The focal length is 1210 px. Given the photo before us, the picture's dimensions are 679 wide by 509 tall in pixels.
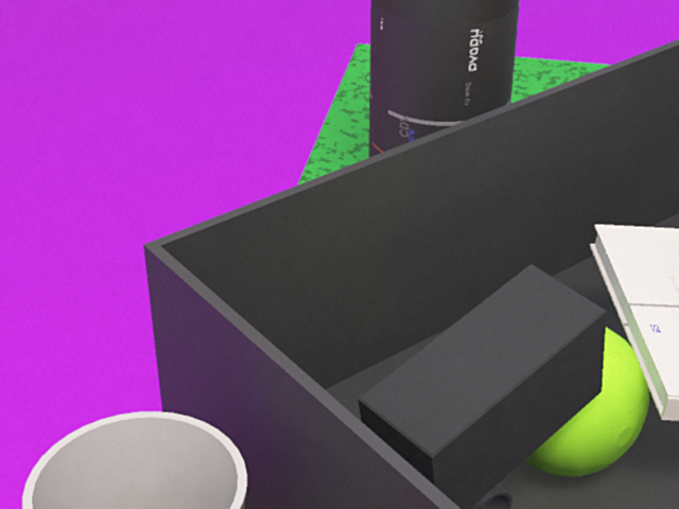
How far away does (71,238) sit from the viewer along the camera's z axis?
6.667ft

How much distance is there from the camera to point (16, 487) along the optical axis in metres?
1.559

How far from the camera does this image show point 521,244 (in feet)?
2.070

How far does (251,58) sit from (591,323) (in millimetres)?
2216

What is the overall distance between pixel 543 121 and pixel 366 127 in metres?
0.232

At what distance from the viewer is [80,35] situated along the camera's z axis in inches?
106.28

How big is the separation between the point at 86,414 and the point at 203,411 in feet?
4.024

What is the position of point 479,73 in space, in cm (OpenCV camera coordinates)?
(7.0, -9.0, 60.1)

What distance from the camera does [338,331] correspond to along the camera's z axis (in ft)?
1.875

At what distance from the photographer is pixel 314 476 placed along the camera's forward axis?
1.401 feet

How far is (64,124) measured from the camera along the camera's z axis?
2359mm

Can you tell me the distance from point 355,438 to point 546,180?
0.879ft

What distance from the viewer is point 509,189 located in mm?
603

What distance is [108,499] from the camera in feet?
1.483

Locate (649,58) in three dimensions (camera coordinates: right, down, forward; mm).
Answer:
(162, -102, 625)

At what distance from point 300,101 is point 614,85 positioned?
1850 mm

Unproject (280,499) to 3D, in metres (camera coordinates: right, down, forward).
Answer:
(-0.022, 0.093, 0.459)
